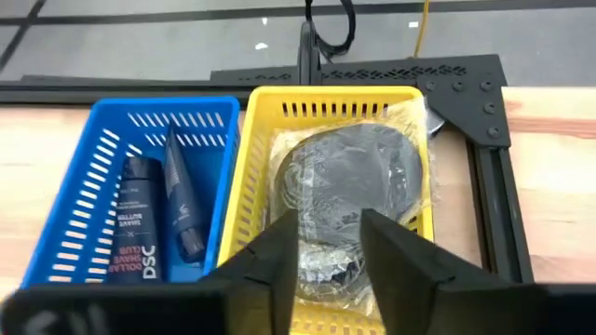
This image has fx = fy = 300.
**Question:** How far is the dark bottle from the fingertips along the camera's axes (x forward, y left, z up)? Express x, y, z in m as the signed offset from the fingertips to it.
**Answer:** (0.109, 0.132, -0.032)

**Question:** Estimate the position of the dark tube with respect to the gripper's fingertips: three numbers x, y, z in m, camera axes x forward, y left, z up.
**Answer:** (0.100, 0.093, -0.010)

